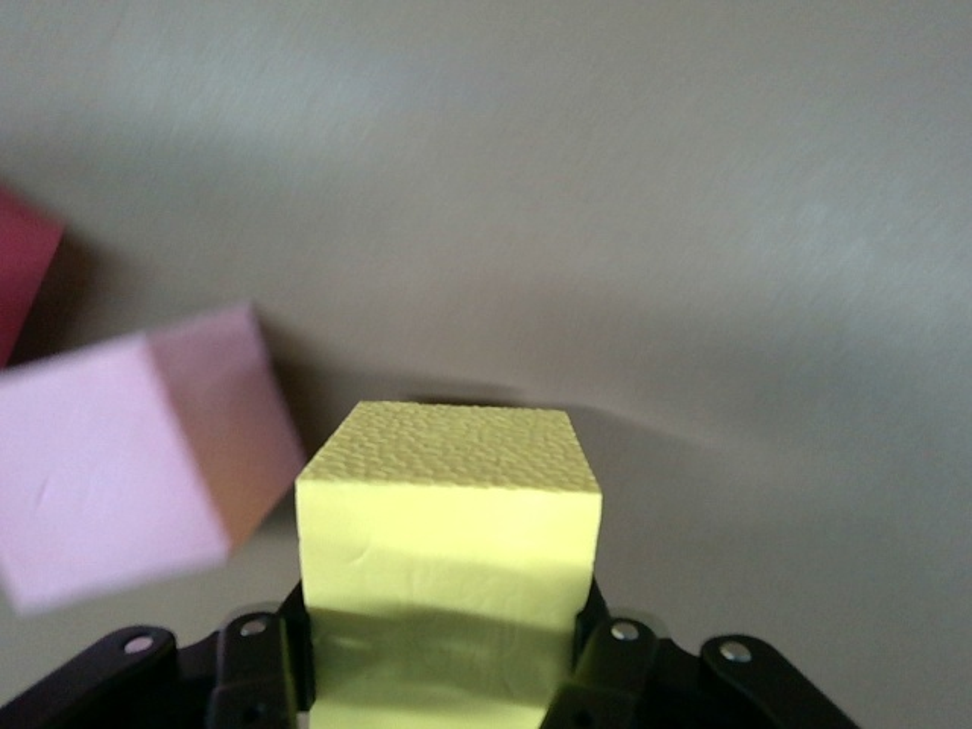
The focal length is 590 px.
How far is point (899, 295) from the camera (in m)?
0.181
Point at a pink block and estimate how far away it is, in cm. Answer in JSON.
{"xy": [149, 447], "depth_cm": 14.6}
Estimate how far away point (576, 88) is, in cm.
17.2
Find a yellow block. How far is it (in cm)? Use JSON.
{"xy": [450, 517], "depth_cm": 11.1}
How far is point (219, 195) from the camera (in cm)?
18.5
